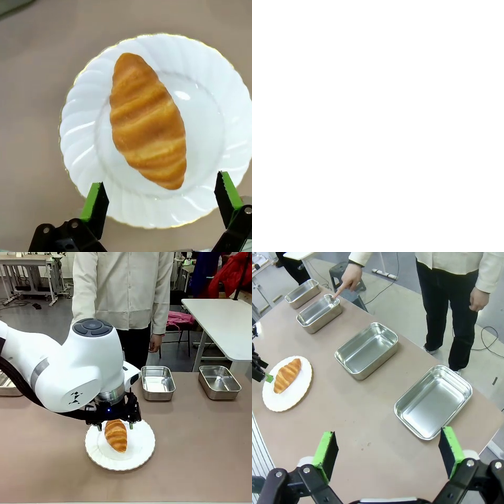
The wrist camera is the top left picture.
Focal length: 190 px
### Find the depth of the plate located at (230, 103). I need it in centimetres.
19.3 cm

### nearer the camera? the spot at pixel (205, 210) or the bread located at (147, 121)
the bread located at (147, 121)

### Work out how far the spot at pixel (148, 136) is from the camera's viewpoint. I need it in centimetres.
16.6 cm

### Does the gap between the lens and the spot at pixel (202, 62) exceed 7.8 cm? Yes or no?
yes

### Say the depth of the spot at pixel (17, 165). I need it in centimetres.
23.1 cm

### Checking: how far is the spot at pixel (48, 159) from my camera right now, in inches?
8.9 in

